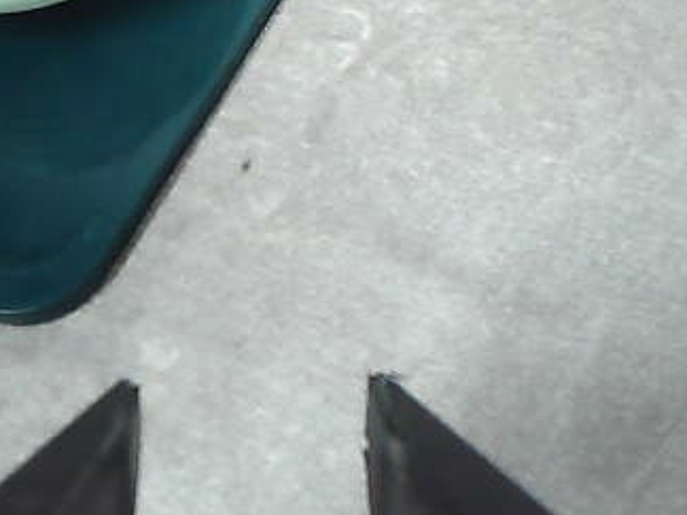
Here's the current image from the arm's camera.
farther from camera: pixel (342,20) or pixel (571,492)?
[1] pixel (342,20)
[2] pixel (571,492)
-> 1
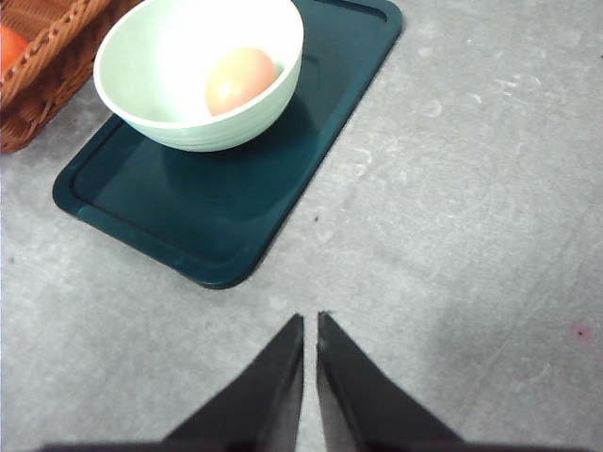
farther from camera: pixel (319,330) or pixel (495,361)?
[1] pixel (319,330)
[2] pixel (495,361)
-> 2
